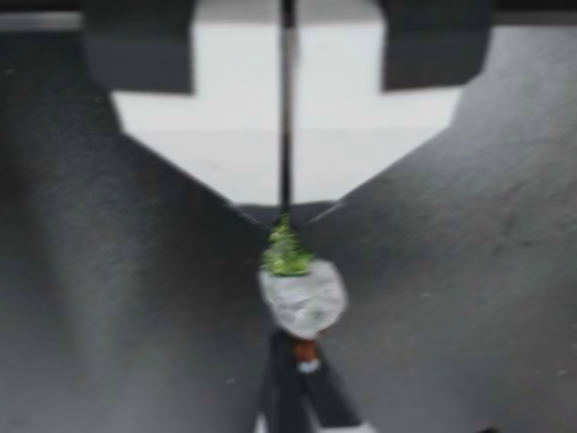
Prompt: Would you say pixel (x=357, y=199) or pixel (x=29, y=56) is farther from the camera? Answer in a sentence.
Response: Seen from the camera, of pixel (x=357, y=199) and pixel (x=29, y=56) the further one is pixel (x=357, y=199).

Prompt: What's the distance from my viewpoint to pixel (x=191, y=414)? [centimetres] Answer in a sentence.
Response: The distance from the camera to pixel (x=191, y=414) is 44.4 cm.

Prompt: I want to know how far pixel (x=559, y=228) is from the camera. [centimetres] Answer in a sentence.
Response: The picture puts pixel (x=559, y=228) at a depth of 43.7 cm.

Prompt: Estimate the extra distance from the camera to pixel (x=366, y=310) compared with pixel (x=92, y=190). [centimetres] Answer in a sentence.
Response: Relative to the camera, pixel (x=366, y=310) is deeper than pixel (x=92, y=190) by 8.1 cm.

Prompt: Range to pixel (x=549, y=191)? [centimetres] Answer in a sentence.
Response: Pixel (x=549, y=191) has a depth from the camera of 42.1 cm.

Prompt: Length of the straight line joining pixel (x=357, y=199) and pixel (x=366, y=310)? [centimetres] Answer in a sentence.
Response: The vector from pixel (x=357, y=199) to pixel (x=366, y=310) has a length of 9.3 cm.

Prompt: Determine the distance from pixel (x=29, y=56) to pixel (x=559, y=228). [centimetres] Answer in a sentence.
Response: The real-world distance between pixel (x=29, y=56) and pixel (x=559, y=228) is approximately 38.2 cm.

